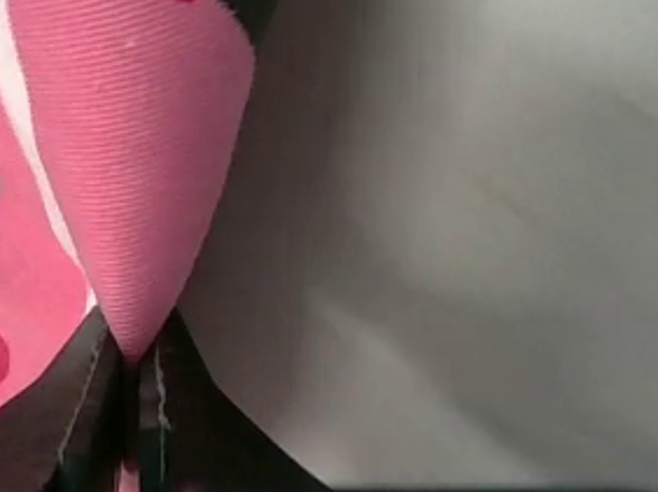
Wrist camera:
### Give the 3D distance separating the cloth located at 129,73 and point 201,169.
1.7 centimetres.

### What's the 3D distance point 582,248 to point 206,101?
5.5 centimetres.

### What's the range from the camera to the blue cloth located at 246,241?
I'd need a view that shows the blue cloth, and this one doesn't.

